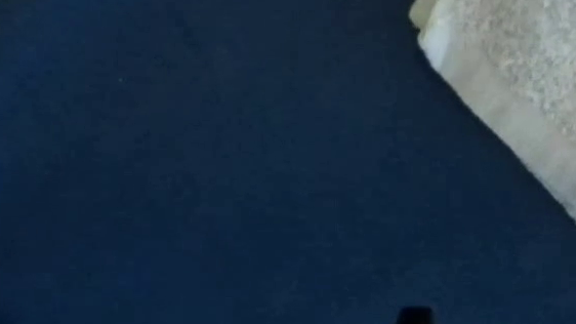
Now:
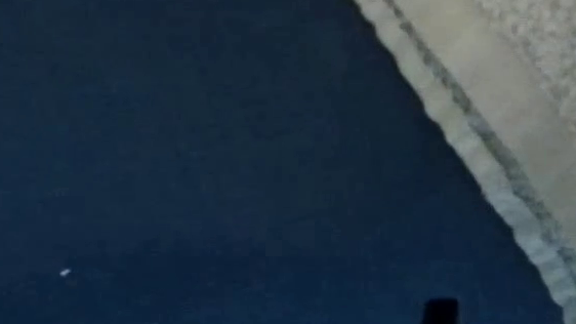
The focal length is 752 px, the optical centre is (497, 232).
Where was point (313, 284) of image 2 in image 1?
out of view
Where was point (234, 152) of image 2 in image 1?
out of view
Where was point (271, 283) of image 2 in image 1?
out of view
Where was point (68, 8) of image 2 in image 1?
[437, 301]
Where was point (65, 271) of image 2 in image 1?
out of view
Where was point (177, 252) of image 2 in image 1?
out of view
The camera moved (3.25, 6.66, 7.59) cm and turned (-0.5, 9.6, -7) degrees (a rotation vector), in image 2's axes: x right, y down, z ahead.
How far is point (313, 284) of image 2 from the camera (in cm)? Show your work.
Same point in image 1: out of view, so can't triangulate
Estimated depth ≈ 19.6 cm
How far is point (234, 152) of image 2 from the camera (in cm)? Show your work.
Same point in image 1: out of view, so can't triangulate
Estimated depth ≈ 18.2 cm
